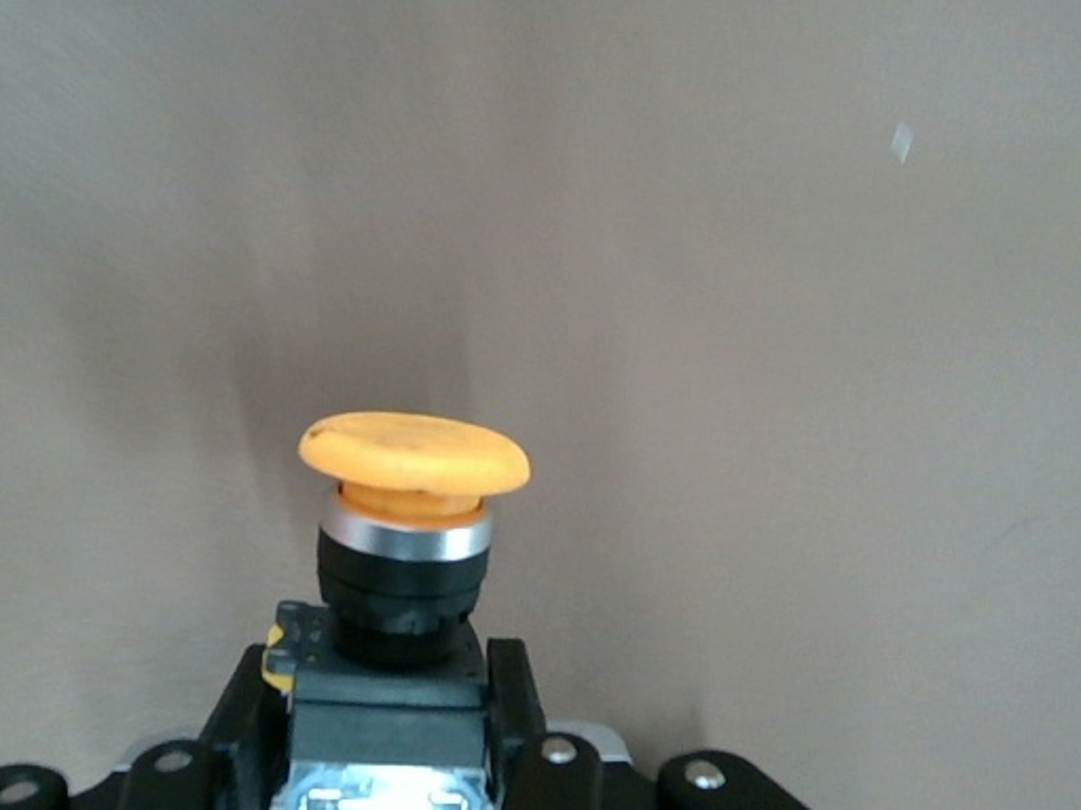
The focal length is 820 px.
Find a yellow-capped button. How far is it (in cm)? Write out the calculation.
Location: (411, 468)
Edge pixels: (305, 462), (529, 471)
Apparent span = sqrt((529 - 305)**2 + (471 - 462)**2) = 224 px
Actual span ~ 3.6 cm
Depth = focal length * actual span / apparent span = 820 * 3.6 / 224 = 13.2 cm
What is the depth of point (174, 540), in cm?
19.4
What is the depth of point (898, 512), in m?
0.252
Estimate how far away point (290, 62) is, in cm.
18.2
